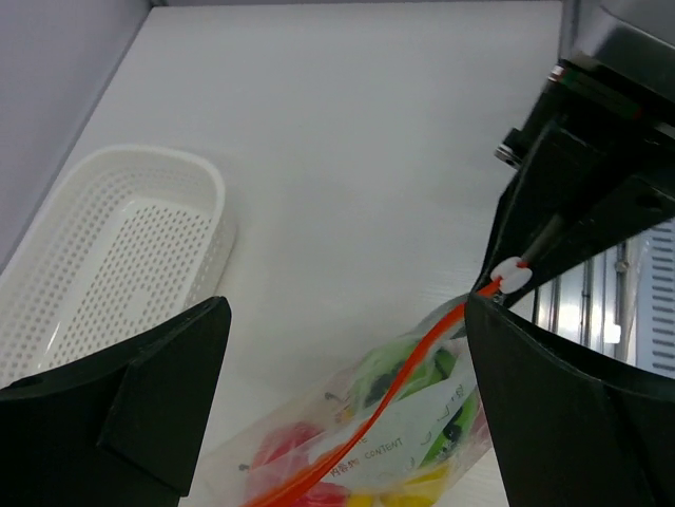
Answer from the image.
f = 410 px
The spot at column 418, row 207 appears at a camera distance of 0.491 meters.
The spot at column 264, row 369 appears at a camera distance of 0.452 meters.
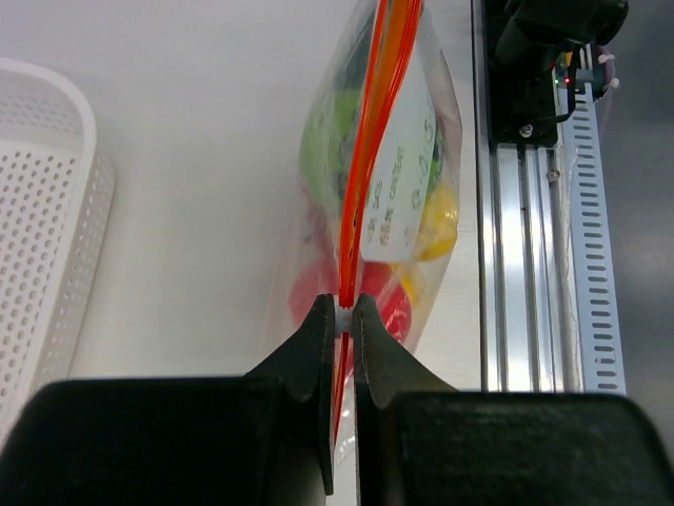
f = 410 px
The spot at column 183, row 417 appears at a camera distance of 0.033 meters.
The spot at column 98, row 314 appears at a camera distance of 0.365 meters.
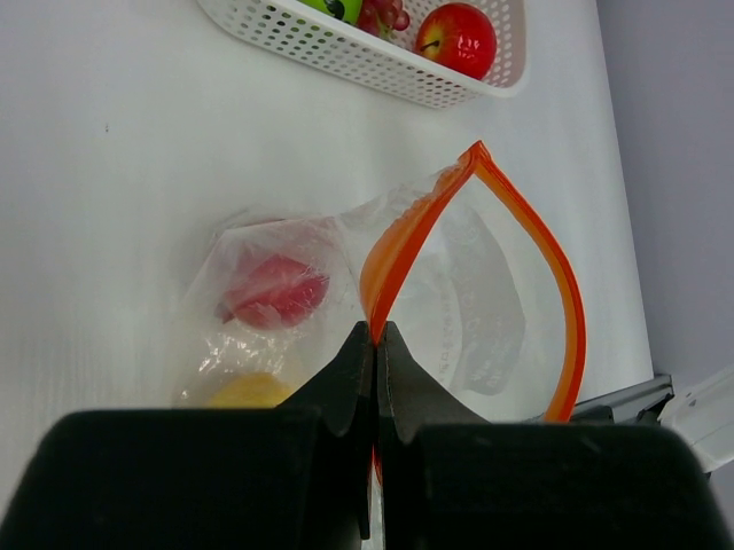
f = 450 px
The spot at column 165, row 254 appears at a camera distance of 0.314 meters.
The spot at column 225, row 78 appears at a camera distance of 0.357 meters.
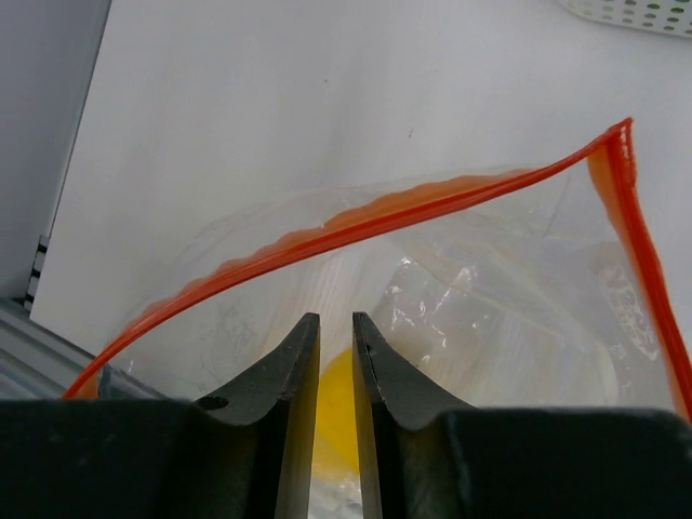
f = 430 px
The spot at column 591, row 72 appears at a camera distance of 0.269 meters.
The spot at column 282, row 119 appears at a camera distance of 0.351 meters.
